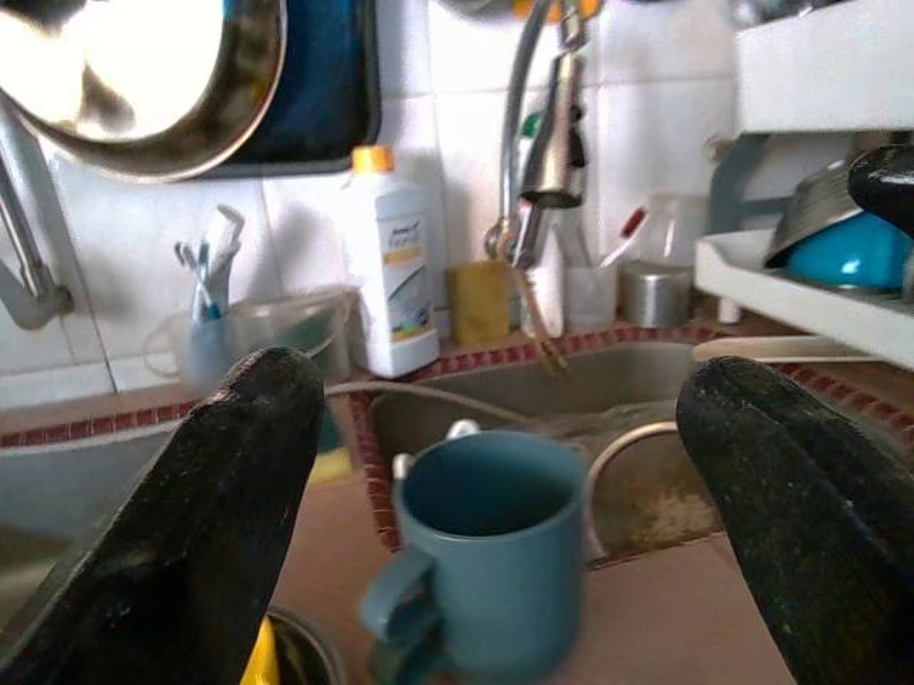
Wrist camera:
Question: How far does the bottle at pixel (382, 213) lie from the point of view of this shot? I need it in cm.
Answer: About 53.1 cm.

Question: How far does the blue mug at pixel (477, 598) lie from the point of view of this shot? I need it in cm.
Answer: About 22.5 cm.

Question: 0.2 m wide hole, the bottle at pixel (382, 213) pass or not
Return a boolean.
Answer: True

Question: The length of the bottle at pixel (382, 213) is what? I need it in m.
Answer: About 0.222 m.

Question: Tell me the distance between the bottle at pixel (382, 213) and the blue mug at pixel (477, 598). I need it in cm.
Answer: About 38.2 cm.

